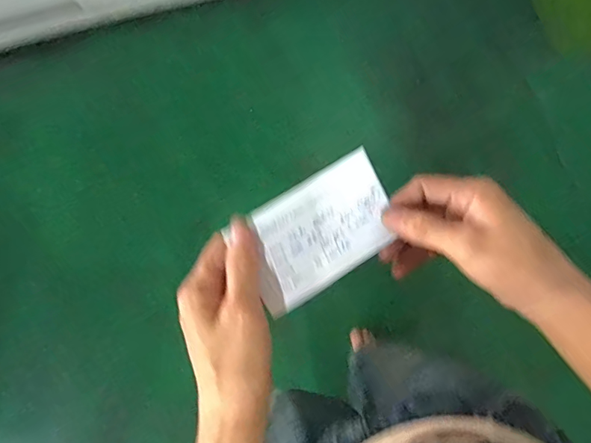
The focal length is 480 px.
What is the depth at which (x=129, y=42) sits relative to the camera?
5.833 ft

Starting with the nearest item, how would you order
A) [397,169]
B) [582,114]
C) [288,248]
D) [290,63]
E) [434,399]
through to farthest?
[288,248] < [434,399] < [582,114] < [397,169] < [290,63]

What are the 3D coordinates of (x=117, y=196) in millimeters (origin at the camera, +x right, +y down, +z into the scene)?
(-647, -92, 1788)

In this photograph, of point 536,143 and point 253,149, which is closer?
point 536,143

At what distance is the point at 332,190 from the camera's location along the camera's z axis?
0.308 metres

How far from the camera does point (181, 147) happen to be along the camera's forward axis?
196.1 centimetres

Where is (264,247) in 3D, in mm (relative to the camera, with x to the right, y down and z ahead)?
(-19, 17, 305)

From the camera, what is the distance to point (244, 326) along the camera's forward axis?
10.86 inches

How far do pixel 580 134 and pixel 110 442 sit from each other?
1592mm

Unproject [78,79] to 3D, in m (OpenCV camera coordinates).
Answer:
(-0.789, -0.518, 1.801)

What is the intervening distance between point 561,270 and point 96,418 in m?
1.424

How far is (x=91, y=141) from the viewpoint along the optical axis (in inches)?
74.35

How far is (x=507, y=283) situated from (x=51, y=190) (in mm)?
1909

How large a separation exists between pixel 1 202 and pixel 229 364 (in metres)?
1.809

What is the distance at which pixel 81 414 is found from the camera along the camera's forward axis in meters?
1.359

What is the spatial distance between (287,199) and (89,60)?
1756 mm

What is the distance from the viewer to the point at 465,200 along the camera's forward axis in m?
0.301

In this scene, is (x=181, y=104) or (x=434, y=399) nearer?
(x=434, y=399)

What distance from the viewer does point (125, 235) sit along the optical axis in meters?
1.673

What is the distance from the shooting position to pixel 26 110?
177.3 centimetres

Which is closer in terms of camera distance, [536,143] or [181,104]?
[536,143]

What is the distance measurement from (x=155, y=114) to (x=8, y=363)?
1033 millimetres

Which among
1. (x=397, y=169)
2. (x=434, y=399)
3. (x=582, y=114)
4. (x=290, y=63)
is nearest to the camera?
(x=434, y=399)
